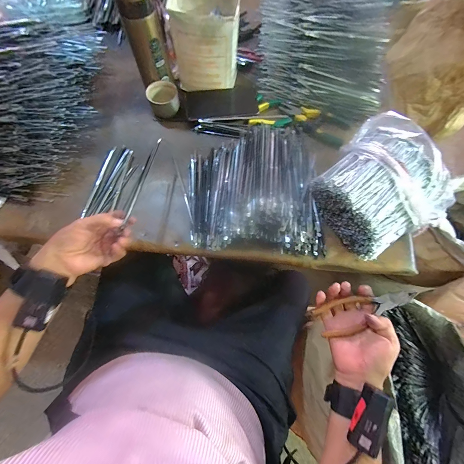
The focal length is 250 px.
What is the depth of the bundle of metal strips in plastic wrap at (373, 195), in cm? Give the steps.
Opposite edges: (321, 219), (438, 148)
Actual span ≈ 24.4 cm
Apparent span = √((438 − 321)² + (219 − 148)²) = 137 px
Depth = focal length × actual span / apparent span = 250 × 24.4 / 137 = 44.5 cm
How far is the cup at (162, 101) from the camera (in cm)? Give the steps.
Opposite edges: (162, 79), (162, 118)
Actual span ≈ 8.4 cm
Apparent span = 118 − 79 = 39 px
Depth = focal length × actual span / apparent span = 250 × 8.4 / 39 = 53.8 cm
